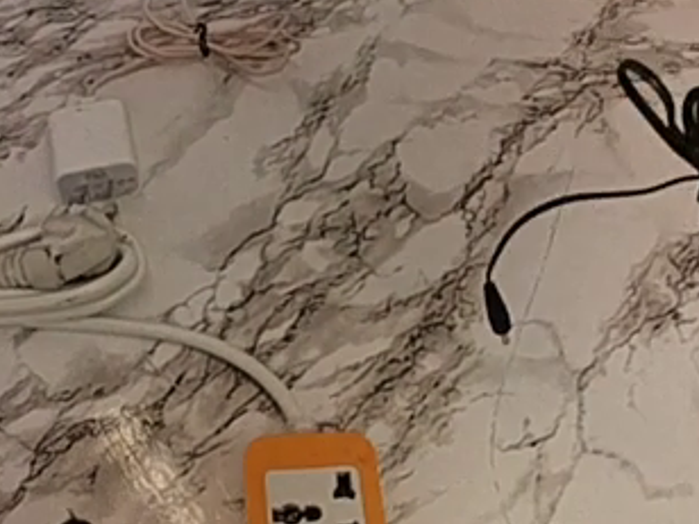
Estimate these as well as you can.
Depth comparison of pixel (473, 409) and pixel (577, 139): the farther is pixel (577, 139).
Depth comparison of pixel (1, 230) and pixel (69, 7): the farther is pixel (69, 7).
The z-distance from the camera to pixel (604, 121) is 17 in.
Pixel (323, 121) is at a depth of 16 in.
